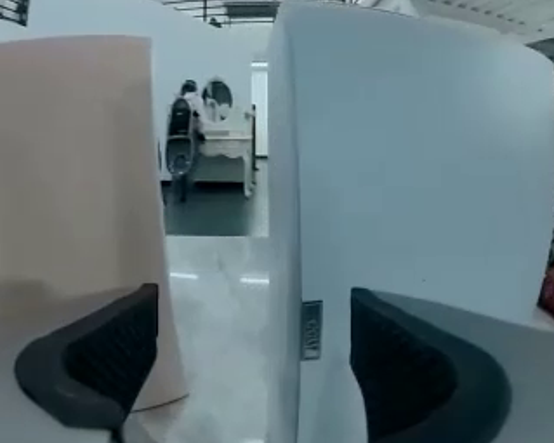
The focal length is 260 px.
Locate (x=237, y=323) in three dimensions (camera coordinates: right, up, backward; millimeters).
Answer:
(-54, -146, -369)

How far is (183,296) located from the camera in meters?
0.41

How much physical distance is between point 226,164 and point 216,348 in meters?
3.24

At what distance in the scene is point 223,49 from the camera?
2.94m

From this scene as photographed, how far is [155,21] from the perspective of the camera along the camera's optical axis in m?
2.65

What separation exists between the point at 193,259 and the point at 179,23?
3.66 meters

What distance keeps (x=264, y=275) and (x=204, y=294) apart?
116mm

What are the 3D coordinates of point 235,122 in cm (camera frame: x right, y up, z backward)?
(-54.0, 128.5, -321.4)

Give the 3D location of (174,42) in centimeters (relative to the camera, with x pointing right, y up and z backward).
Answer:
(-137.1, 236.2, -280.2)

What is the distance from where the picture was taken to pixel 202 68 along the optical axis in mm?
2986

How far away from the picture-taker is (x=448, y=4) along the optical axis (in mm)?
2281

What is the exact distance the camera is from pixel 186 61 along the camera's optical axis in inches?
115.13

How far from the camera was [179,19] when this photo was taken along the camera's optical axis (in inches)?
106.07

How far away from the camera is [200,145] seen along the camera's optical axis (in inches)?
118.72

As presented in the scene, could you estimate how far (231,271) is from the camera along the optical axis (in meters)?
0.49
